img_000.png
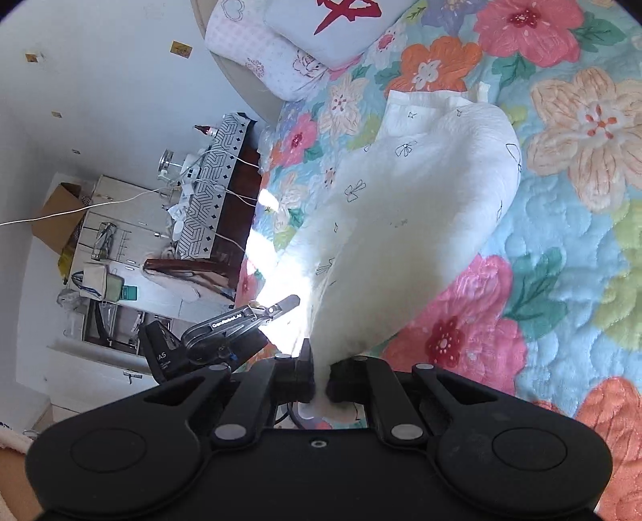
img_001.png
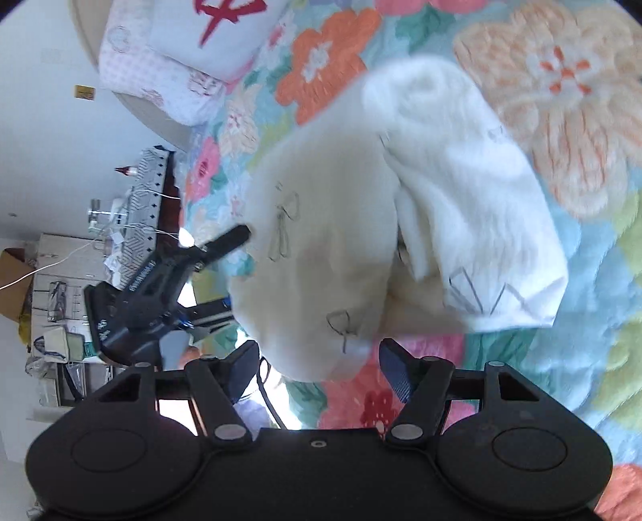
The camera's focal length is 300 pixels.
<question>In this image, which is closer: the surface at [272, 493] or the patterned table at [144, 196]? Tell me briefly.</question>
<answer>Should be the surface at [272, 493].</answer>
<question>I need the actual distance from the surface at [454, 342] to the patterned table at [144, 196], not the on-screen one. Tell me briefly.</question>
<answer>I'd say 1.32 m.</answer>
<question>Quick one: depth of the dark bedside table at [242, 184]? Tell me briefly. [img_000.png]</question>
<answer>It's 1.29 m away.</answer>
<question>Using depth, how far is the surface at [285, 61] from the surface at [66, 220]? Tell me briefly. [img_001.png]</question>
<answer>About 2.43 m apart.</answer>
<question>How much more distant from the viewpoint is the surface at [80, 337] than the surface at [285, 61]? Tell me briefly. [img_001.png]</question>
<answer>1.73 m more distance.</answer>
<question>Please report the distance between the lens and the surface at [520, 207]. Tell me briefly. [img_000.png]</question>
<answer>The camera is 0.20 m from the surface at [520, 207].</answer>
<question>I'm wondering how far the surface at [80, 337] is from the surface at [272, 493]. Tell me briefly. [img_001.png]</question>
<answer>That's roughly 3.01 m.</answer>
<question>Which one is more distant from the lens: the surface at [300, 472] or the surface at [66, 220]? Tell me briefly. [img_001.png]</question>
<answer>The surface at [66, 220] is the more distant one.</answer>
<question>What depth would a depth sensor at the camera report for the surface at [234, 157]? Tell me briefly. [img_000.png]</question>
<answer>It's 1.27 m away.</answer>
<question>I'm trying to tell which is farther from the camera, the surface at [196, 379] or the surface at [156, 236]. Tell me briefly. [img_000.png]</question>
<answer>The surface at [156, 236] lies farther out.</answer>
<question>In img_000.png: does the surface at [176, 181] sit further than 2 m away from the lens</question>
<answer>No</answer>
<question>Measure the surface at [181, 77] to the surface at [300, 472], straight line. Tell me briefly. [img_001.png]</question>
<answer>Just about 0.76 m.</answer>
